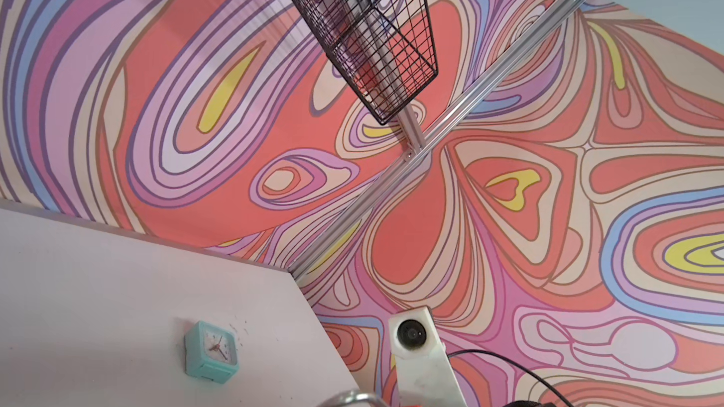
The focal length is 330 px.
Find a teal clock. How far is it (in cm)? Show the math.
Position in the image: (208, 342)
Opposite edges: (184, 345), (237, 358)
Size in pixels = √((237 - 184)² + (358 - 345)²) = 55 px
Actual size ≈ 6.8 cm
Depth = focal length · actual size / size in pixels = 330 · 6.8 / 55 = 40.8 cm
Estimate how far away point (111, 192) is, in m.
0.475
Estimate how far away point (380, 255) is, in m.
0.850
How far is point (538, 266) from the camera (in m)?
0.692
